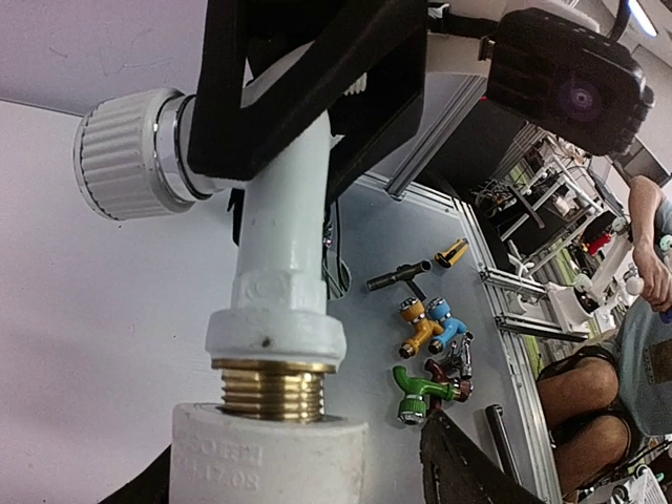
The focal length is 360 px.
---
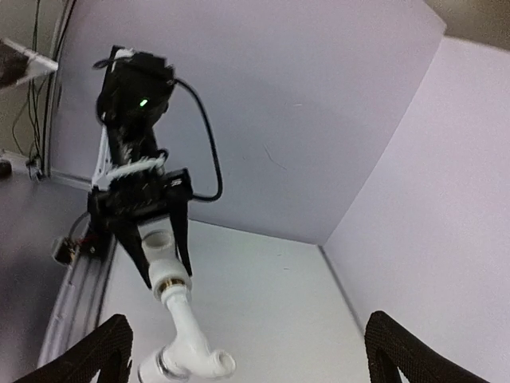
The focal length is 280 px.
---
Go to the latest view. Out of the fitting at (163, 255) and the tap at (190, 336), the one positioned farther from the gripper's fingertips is the fitting.
